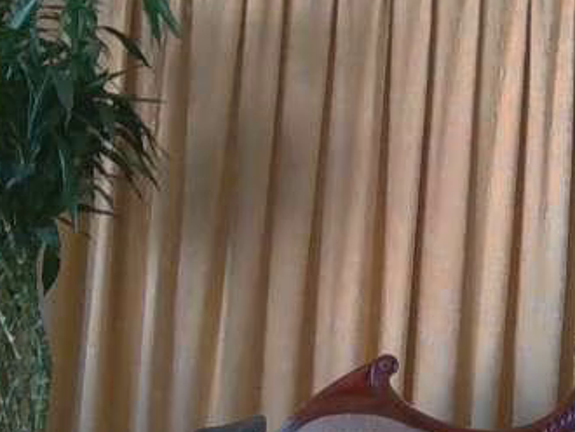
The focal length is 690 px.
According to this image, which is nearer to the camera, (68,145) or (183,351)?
(68,145)

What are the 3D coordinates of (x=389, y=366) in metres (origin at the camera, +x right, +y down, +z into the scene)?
(0.277, 0.412, 1.834)

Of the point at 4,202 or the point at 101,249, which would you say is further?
the point at 101,249

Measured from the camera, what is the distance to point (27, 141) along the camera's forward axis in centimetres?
182.1

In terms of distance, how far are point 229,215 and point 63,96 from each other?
0.915 m

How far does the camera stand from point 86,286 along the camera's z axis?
254.6 centimetres

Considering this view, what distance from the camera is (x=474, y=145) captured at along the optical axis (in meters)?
2.393

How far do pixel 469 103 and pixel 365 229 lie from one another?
1.892 ft

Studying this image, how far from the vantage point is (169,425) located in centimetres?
246.3

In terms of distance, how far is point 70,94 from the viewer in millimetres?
1709

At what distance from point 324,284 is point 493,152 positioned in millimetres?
760

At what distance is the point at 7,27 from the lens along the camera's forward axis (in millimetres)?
1791

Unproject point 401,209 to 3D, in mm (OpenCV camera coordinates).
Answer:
(403, -20, 2397)

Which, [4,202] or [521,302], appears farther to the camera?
[521,302]

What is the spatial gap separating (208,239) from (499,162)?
3.491 ft

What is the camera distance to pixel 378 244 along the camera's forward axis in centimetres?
242.0

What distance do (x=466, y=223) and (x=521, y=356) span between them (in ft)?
1.656

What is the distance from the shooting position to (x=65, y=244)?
100.77 inches

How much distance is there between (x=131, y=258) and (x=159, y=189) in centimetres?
28.9

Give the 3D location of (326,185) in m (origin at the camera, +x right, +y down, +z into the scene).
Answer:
(0.144, -0.105, 2.471)

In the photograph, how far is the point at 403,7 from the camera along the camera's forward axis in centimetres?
249.3
